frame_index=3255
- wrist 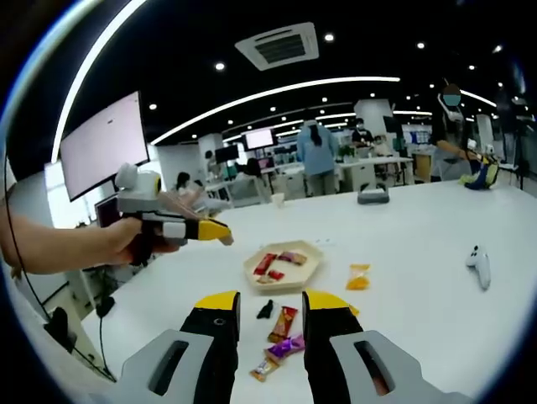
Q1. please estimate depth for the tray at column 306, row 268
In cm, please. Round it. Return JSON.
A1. {"value_cm": 44}

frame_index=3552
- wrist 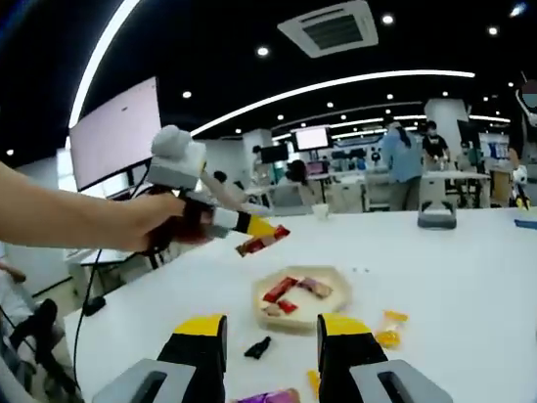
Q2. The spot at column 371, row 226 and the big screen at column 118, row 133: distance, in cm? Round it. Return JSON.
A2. {"value_cm": 113}

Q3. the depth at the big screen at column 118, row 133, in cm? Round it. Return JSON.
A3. {"value_cm": 68}

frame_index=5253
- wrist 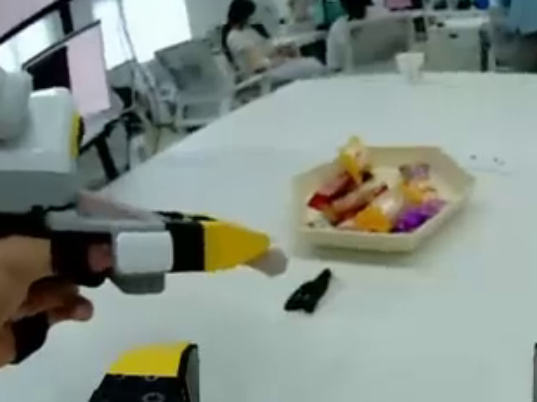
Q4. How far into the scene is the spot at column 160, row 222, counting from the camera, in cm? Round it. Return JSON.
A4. {"value_cm": 19}

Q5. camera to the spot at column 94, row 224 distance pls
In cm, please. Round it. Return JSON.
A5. {"value_cm": 17}

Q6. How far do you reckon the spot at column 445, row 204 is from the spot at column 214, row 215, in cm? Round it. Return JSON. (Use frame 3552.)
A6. {"value_cm": 80}

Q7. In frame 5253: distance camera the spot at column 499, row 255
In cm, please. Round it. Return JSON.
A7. {"value_cm": 28}

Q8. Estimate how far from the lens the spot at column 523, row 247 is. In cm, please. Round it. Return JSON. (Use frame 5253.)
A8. {"value_cm": 27}

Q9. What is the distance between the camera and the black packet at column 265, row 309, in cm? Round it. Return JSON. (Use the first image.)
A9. {"value_cm": 32}

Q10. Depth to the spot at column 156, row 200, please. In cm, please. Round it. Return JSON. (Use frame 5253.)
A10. {"value_cm": 60}

